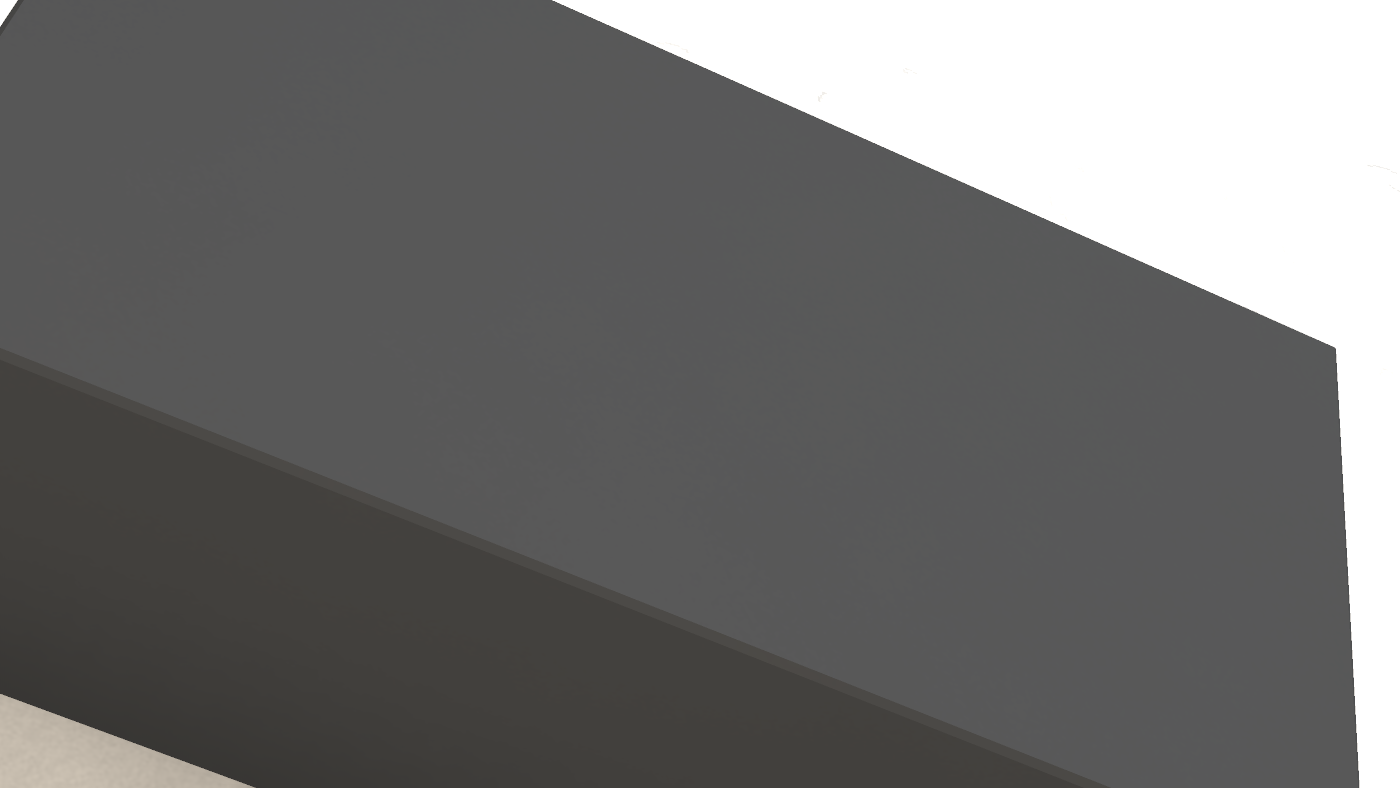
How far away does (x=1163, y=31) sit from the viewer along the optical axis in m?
0.465

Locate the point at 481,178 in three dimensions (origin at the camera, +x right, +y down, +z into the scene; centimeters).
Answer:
(-2.7, -2.6, 26.4)

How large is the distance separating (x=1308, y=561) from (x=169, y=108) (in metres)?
0.153

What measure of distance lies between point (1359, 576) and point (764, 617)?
0.178 meters

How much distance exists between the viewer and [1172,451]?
283 mm

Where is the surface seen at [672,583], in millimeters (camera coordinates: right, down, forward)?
(-3, 21, 236)

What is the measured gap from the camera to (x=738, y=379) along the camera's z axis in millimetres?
260

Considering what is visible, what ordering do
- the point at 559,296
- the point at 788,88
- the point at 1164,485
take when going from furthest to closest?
the point at 788,88
the point at 1164,485
the point at 559,296

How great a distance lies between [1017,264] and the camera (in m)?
0.294

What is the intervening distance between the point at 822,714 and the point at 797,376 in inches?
1.75

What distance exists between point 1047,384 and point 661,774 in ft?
0.239

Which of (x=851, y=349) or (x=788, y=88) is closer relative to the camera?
(x=851, y=349)

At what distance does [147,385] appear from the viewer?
0.225 meters

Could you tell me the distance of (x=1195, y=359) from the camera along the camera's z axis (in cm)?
29.6

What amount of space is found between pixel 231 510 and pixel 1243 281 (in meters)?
0.247

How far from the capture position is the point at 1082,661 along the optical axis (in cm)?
25.3

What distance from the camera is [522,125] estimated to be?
27.2 cm

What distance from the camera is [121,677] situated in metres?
0.259

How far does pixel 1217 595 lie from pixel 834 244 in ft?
0.216

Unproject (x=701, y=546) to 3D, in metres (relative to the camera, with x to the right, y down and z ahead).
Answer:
(0.000, 0.017, 0.241)

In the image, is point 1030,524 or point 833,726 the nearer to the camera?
point 833,726

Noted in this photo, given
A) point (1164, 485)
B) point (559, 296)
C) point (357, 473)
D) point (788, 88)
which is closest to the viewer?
point (357, 473)
